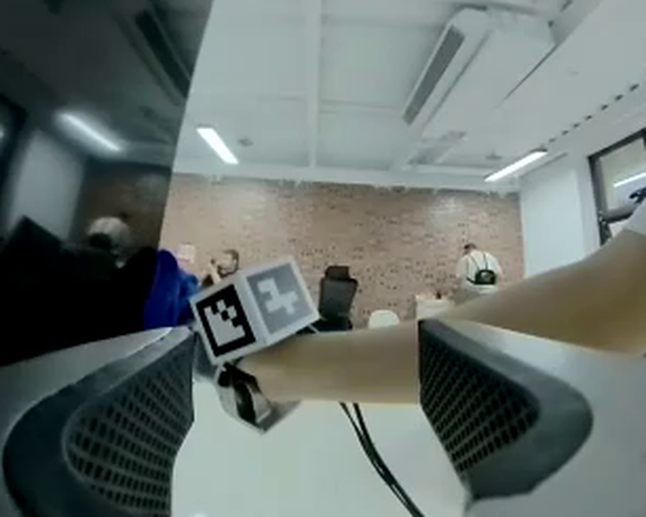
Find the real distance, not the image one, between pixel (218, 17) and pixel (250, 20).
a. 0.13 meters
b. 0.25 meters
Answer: b. 0.25 meters
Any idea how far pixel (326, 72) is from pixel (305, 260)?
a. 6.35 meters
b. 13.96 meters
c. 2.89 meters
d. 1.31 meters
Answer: c. 2.89 meters
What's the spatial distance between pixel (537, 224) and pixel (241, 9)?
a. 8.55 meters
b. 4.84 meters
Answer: b. 4.84 meters
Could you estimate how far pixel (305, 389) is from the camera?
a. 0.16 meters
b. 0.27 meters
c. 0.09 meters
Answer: b. 0.27 meters
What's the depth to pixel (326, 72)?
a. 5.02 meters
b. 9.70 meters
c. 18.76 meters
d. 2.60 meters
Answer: d. 2.60 meters
